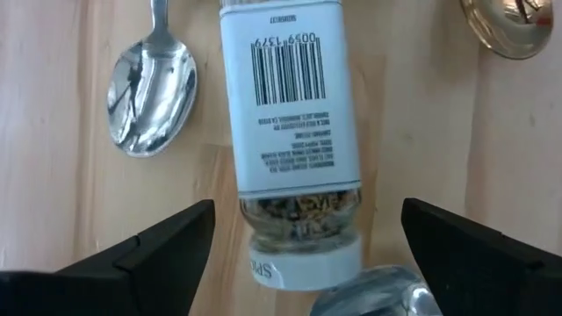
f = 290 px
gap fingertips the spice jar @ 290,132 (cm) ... 3
